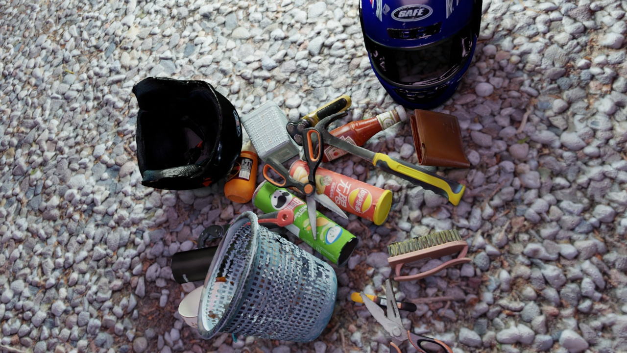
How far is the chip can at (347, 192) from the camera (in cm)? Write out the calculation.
Edges: (289, 173), (390, 207)
Real size parallel to the image plane ≈ 22.0 cm
Apparent size = √((390 − 289)² + (207 − 173)²) = 107 px
Focal length ≈ 450 px
Distance = focal length × real size ÷ apparent size = 450 × 22.0 ÷ 107 = 92.5 cm
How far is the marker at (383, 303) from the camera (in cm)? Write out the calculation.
Edges: (350, 295), (416, 308)
Real size parallel to the image plane ≈ 12.8 cm
Apparent size = √((416 − 350)² + (308 − 295)²) = 67 px
Distance = focal length × real size ÷ apparent size = 450 × 12.8 ÷ 67 = 86.0 cm
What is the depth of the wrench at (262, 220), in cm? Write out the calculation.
Edges: (198, 239), (293, 213)
Real size parallel to the image plane ≈ 20.9 cm
Apparent size = √((293 − 198)² + (239 − 213)²) = 98 px
Distance = focal length × real size ÷ apparent size = 450 × 20.9 ÷ 98 = 96.0 cm
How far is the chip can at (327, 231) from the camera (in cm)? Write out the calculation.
Edges: (257, 188), (351, 254)
Real size parallel to the image plane ≈ 23.8 cm
Apparent size = √((351 − 257)² + (254 − 188)²) = 115 px
Distance = focal length × real size ÷ apparent size = 450 × 23.8 ÷ 115 = 93.1 cm
